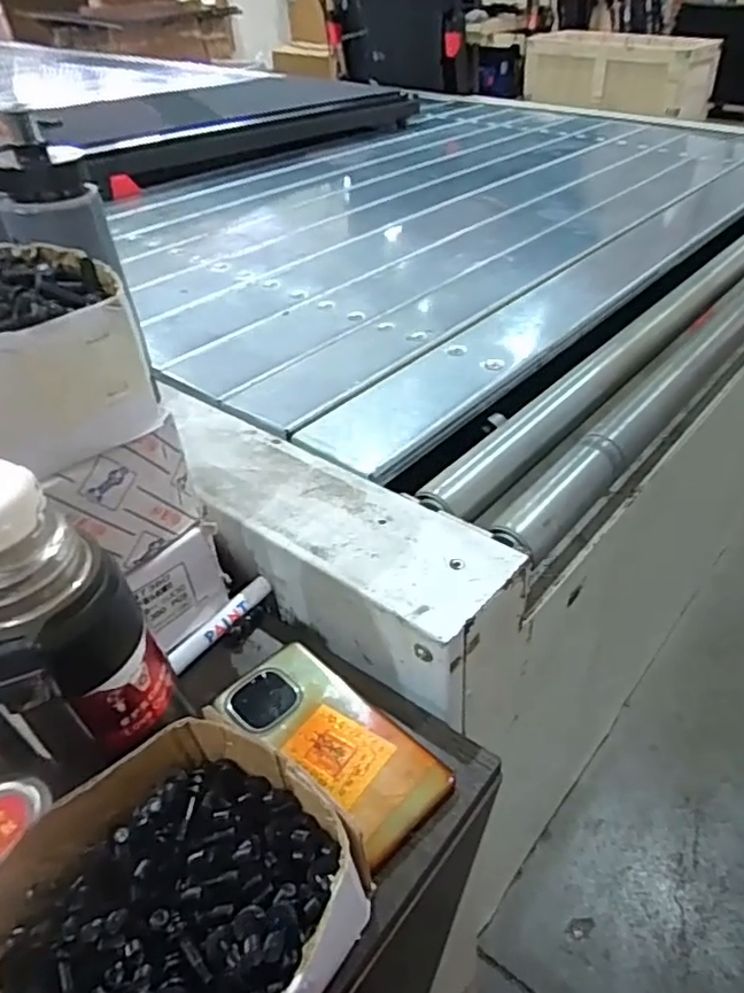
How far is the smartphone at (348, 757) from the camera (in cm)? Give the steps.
Opposite edges: (258, 666), (417, 827)
Real size across the view ≈ 14.8 cm
Size in the image = √((417 - 258)² + (827 - 666)²) = 226 px
Focal length ≈ 650 px
Distance = focal length · real size / size in the image = 650 · 14.8 / 226 = 42.6 cm
